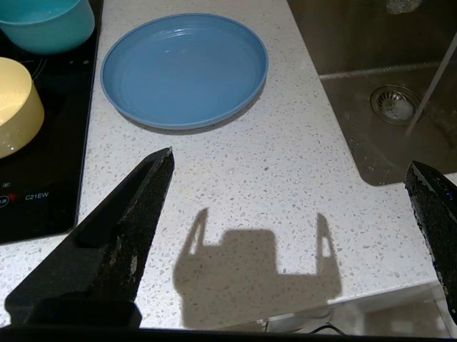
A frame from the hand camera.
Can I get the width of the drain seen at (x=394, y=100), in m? 0.102 m
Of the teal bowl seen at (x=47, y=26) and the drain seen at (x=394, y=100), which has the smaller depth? the teal bowl
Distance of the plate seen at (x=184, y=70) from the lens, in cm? 40.2 cm
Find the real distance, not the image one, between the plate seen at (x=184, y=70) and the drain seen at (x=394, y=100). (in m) 0.509 m
